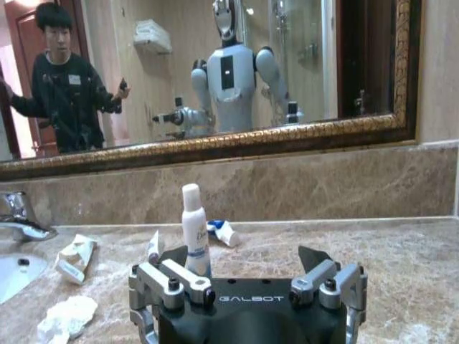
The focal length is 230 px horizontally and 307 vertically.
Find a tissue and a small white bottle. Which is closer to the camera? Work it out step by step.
Tissue: at (72, 261), depth ≈ 46.3 cm
Small white bottle: at (193, 221), depth ≈ 35.9 cm
Compare the depths: 35.9 < 46.3
Answer: small white bottle
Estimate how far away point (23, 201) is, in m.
0.672
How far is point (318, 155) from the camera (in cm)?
53.8
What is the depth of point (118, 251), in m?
0.558
